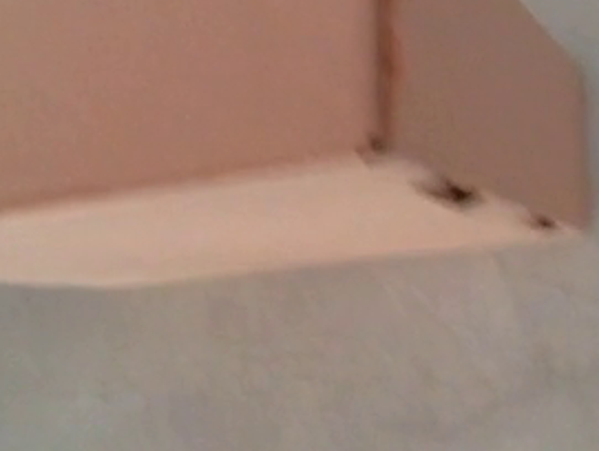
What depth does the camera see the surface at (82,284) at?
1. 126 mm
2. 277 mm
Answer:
2. 277 mm
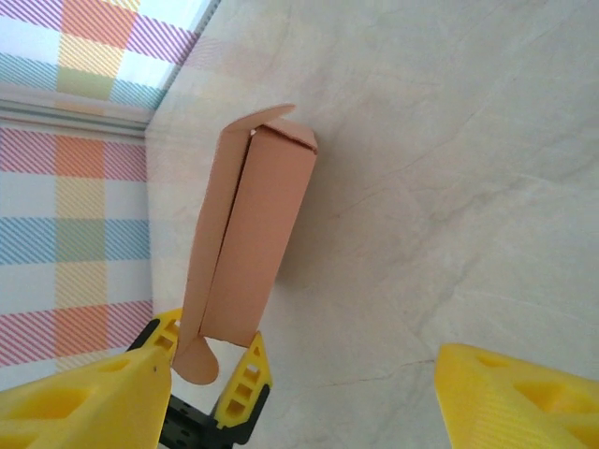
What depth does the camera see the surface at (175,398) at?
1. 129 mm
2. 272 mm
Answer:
2. 272 mm
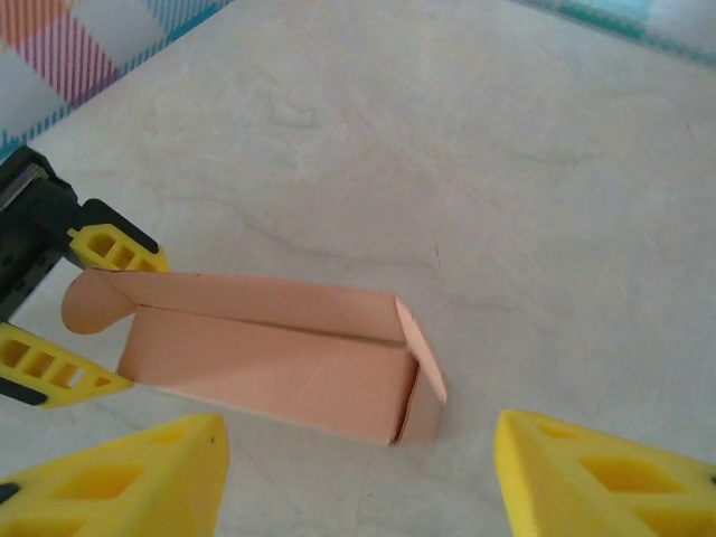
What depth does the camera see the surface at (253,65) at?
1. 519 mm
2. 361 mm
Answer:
1. 519 mm
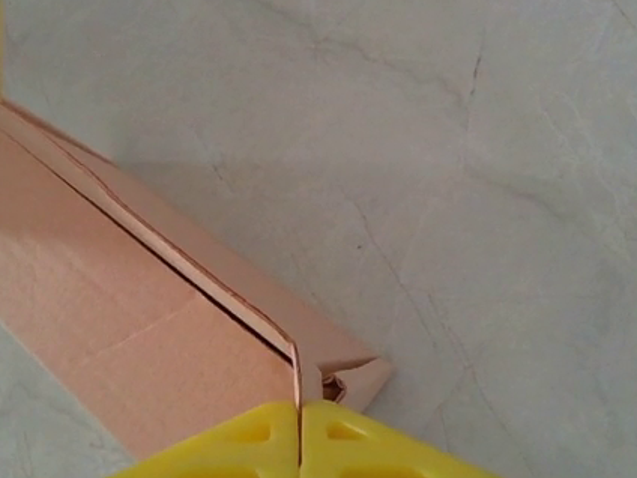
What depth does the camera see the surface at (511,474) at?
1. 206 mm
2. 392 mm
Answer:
1. 206 mm
